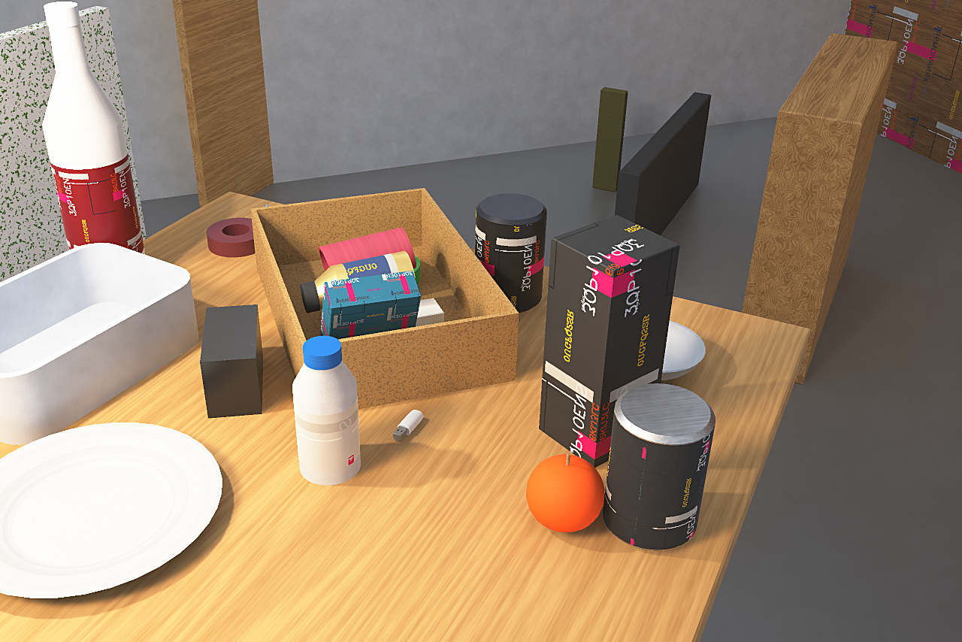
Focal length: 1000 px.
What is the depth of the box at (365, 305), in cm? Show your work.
True size ≈ 8.9 cm
Edge pixels: (322, 311), (420, 299)
Size in the image = √((420 − 322)² + (311 − 299)²) = 99 px
Depth = focal length × true size / size in the image = 1000 × 8.9 / 99 = 89.9 cm
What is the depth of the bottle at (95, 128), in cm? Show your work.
True size ≈ 7.4 cm
Edge pixels: (45, 137), (123, 124)
Size in the image = √((123 − 45)² + (137 − 124)²) = 79 px
Depth = focal length × true size / size in the image = 1000 × 7.4 / 79 = 93.7 cm
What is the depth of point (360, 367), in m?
0.892
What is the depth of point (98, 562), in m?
0.735
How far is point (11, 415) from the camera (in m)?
0.843
